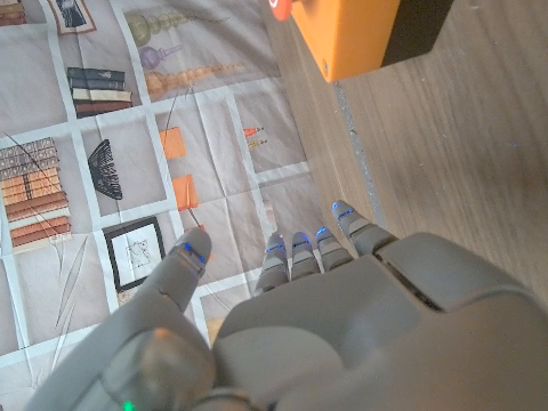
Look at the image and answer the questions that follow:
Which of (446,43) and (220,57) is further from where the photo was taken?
(220,57)

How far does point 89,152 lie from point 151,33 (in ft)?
0.838

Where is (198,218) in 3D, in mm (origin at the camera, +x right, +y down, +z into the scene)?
(-146, 24, 517)

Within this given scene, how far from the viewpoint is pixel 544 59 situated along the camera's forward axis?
0.091 metres

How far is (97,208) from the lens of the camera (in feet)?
1.697

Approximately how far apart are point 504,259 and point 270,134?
46.2 cm

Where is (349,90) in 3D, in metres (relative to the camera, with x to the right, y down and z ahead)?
(0.079, -0.109, 0.260)

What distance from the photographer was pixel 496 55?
0.349 ft

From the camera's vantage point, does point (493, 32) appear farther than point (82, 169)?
No

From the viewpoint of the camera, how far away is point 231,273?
50.8 cm

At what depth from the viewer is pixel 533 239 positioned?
11.3cm

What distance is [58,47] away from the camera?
559mm

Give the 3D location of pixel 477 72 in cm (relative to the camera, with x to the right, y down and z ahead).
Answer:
(9.9, -5.9, 11.7)

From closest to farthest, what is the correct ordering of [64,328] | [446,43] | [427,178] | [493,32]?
[493,32], [446,43], [427,178], [64,328]

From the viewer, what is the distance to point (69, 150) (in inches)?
20.86

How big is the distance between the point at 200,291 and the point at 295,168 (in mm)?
293

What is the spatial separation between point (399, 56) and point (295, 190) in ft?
1.322

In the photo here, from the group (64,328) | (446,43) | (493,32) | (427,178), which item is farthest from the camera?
(64,328)

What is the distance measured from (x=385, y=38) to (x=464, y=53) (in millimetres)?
40

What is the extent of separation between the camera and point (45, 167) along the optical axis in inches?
20.71

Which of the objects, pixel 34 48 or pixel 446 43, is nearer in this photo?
pixel 446 43

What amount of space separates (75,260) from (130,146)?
0.720 feet

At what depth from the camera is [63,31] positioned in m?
0.568
